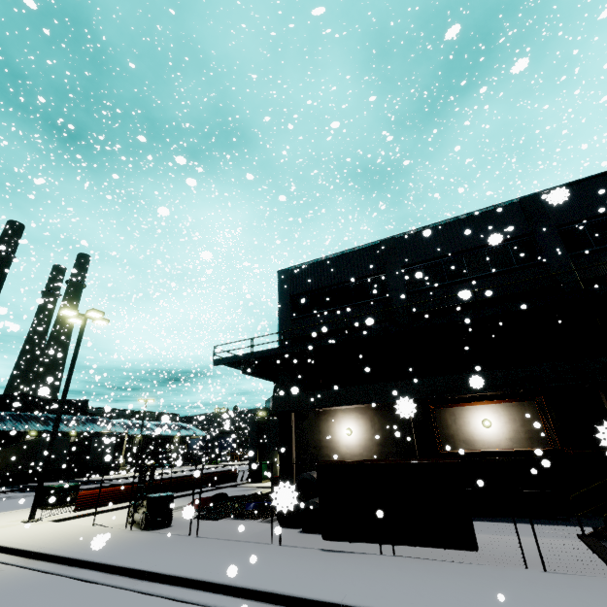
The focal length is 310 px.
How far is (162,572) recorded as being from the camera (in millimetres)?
7327

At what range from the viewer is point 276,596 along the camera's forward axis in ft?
19.9

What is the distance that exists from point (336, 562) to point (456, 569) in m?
2.68

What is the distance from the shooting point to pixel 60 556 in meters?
8.92

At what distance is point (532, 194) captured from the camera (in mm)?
17463

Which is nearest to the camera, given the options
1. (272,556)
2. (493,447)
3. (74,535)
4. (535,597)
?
(535,597)

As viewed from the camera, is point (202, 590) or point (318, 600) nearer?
point (318, 600)

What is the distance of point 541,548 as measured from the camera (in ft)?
27.2

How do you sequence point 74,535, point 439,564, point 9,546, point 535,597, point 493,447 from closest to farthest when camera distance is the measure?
1. point 535,597
2. point 439,564
3. point 9,546
4. point 74,535
5. point 493,447

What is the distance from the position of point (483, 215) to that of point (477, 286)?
4602 mm

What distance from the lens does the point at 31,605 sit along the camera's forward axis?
21.7 ft

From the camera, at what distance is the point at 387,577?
21.5 ft

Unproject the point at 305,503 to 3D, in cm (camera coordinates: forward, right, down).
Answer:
(1108, 8, 714)

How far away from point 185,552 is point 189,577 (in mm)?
2129

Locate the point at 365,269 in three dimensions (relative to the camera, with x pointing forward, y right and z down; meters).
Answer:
(20.83, 4.18, -2.25)

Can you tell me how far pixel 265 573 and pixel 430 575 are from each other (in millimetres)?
3584

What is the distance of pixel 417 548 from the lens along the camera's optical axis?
8709mm

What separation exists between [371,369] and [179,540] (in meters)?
11.1

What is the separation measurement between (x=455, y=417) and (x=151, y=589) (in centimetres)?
1398

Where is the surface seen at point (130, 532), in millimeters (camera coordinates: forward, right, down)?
(11161, -6203, 8247)

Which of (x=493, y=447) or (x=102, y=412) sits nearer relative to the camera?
(x=493, y=447)

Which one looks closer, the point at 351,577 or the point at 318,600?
the point at 318,600

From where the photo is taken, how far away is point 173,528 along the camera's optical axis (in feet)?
39.8
